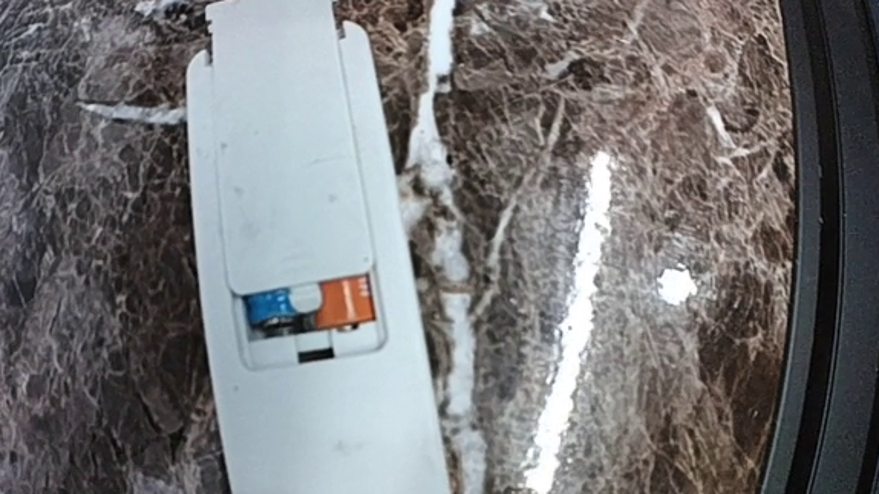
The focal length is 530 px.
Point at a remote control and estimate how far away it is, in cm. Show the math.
Location: (317, 436)
Edge pixels: (207, 346), (418, 310)
Apparent span = √((418 − 207)² + (346 − 310)²) = 214 px
True span ≈ 3.4 cm
Depth = focal length × true span ÷ apparent span = 530 × 3.4 ÷ 214 = 8.4 cm
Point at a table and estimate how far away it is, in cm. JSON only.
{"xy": [631, 146], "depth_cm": 10.7}
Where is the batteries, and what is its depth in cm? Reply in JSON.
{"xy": [310, 306], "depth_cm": 8.1}
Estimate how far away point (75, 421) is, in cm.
10.0
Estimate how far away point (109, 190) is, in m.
0.11
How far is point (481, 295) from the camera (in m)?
0.10
